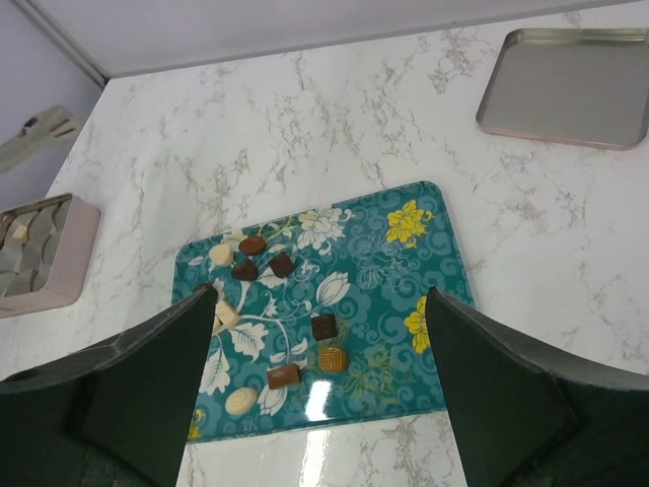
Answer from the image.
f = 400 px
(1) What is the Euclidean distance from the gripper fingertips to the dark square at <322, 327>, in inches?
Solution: I estimate 12.2 in.
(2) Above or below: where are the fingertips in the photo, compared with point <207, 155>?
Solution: In the photo, the fingertips are below point <207, 155>.
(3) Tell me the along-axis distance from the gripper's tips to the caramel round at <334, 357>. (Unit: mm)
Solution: Approx. 103 mm.
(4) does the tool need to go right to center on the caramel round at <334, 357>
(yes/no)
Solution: yes
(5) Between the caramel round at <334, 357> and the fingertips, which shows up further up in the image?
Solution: In the image, the fingertips appear further up.
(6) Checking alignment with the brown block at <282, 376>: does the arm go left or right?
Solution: Left, no doubt.
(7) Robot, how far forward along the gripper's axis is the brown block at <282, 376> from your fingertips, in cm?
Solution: About 9.2 cm, forward only.
